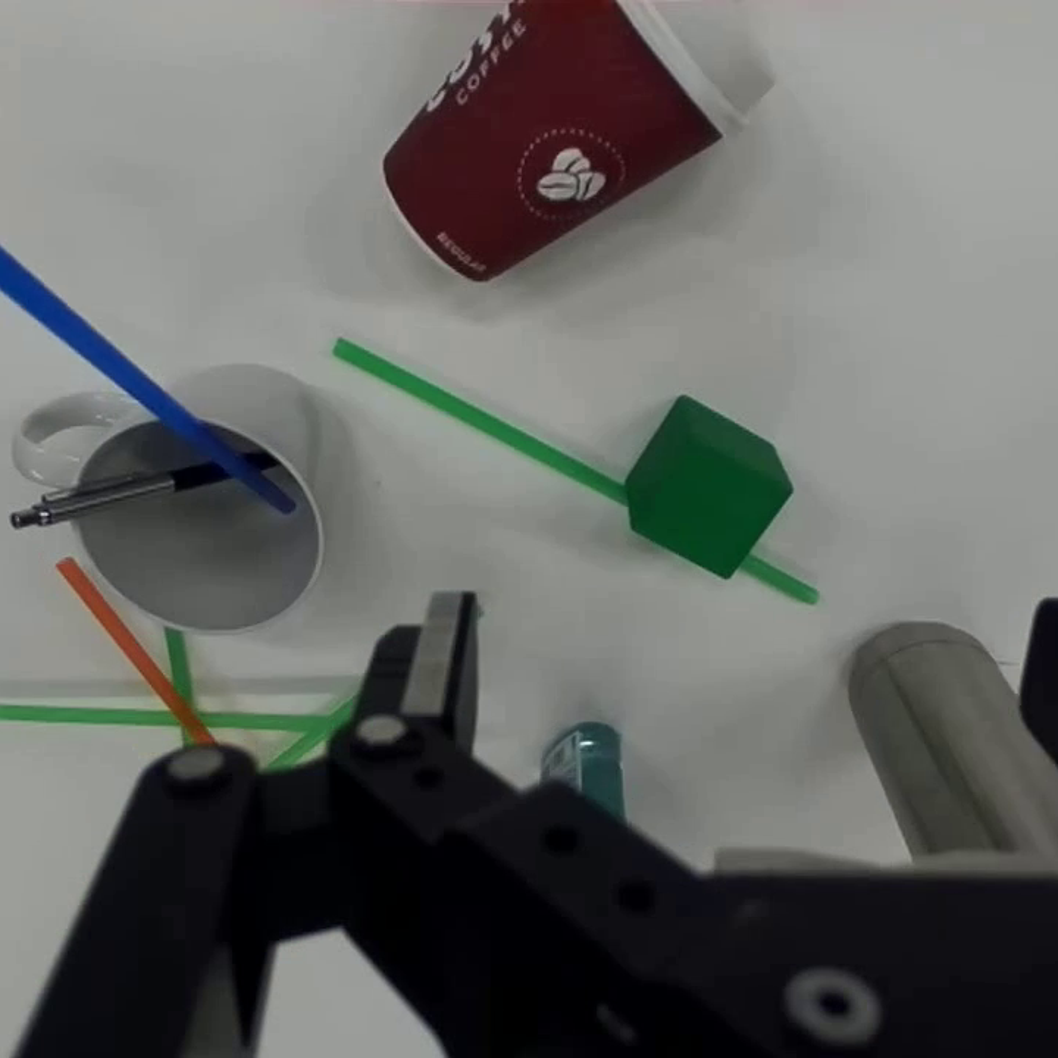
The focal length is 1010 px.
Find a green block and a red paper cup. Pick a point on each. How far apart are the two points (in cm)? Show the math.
Green block: pixel (709, 482), depth ≈ 40.3 cm
Red paper cup: pixel (603, 85), depth ≈ 31.0 cm
Offset across the image ≈ 12.7 cm
Depth offset = 40.3 − 31.0 = 9.3 cm
Straight-line distance = √(offset across the image² + depth offset²) = √(12.7² + 9.3²) = 15.7 cm
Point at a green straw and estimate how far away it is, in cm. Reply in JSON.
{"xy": [362, 357], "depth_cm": 43.3}
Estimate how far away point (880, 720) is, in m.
0.453
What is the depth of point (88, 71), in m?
0.386
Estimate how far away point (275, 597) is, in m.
0.396
